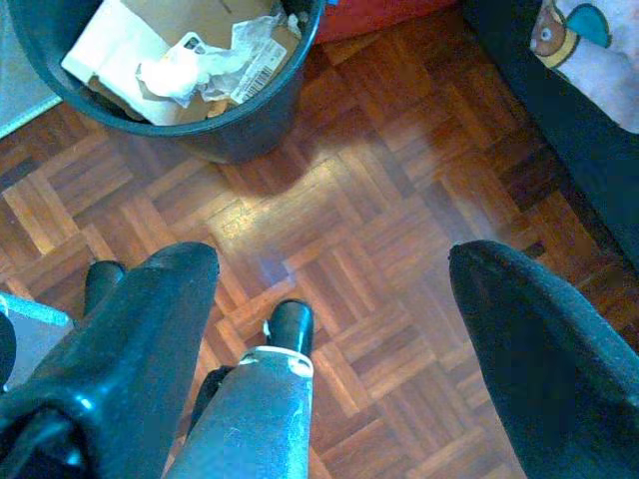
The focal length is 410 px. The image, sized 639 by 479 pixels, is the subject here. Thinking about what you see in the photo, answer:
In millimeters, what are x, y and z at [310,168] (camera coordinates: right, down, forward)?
(-13, -109, 646)

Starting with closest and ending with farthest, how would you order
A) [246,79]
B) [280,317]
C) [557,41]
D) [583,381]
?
[583,381]
[557,41]
[246,79]
[280,317]

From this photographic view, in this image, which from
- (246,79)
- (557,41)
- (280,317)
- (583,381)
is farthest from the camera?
(280,317)

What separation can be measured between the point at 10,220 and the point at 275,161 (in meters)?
0.452

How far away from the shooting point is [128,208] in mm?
649

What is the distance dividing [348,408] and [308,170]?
0.392 meters

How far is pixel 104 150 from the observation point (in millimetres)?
646

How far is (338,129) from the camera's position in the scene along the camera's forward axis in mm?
636

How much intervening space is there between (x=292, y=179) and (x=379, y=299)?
239mm

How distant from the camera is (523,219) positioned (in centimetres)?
65.2

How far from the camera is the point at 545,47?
1.400ft

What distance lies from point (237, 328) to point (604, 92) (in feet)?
1.879

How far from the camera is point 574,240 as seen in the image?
655 millimetres

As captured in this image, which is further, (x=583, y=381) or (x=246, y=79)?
(x=246, y=79)

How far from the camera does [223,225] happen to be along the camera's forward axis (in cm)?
64.9

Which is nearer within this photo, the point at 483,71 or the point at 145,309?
the point at 145,309

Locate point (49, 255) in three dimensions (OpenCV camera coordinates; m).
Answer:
(-0.442, 0.032, 0.661)

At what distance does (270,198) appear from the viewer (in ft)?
2.124

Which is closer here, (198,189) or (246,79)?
(246,79)

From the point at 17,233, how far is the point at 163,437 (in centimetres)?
75.8

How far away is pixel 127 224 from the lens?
65.1 cm

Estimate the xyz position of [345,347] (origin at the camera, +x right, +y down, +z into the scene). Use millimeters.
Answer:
(45, 179, 646)
